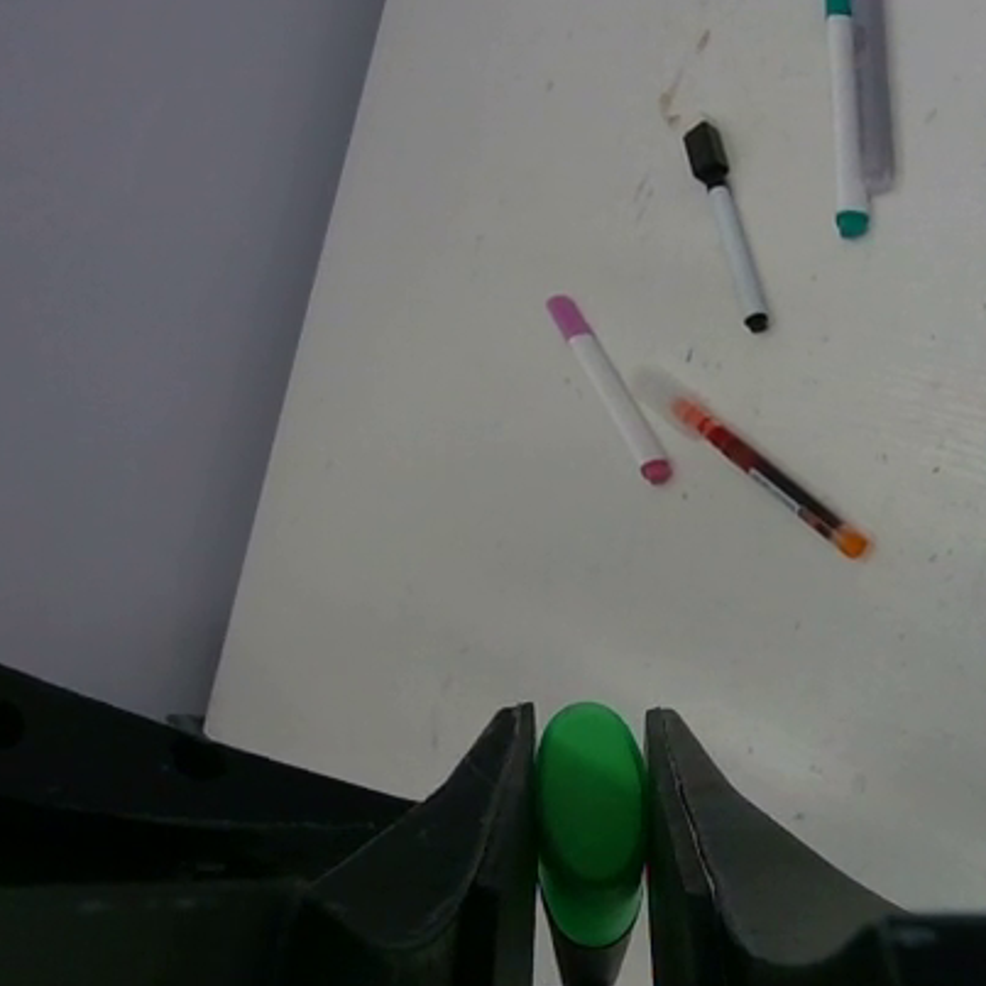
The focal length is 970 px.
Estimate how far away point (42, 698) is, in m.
0.15
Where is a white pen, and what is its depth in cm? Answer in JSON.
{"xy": [568, 319], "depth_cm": 48.1}
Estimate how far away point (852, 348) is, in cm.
37.7
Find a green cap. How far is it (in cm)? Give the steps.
Position in the image: (590, 776)
Endpoints: (590, 703), (590, 945)
Size in the image = 945 - 703 = 242 px
True size ≈ 3.2 cm
Distance = focal length · true size / size in the image = 970 · 3.2 / 242 = 12.8 cm
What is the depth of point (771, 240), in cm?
40.8
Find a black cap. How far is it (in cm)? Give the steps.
Position in the image: (705, 148)
Endpoints: (700, 126), (714, 185)
Size in the image = √((714 - 700)² + (185 - 126)²) = 61 px
True size ≈ 2.8 cm
Distance = focal length · true size / size in the image = 970 · 2.8 / 61 = 44.5 cm
